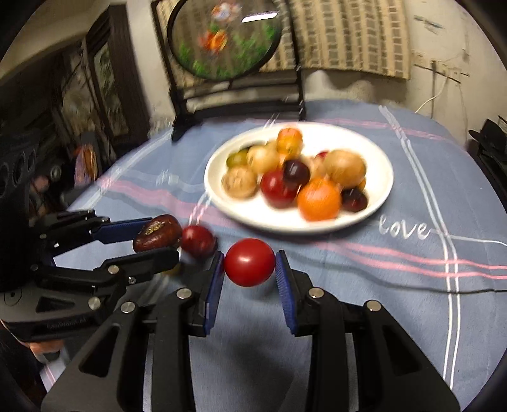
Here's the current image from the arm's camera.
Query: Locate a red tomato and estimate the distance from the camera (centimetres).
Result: (249,262), 11 cm
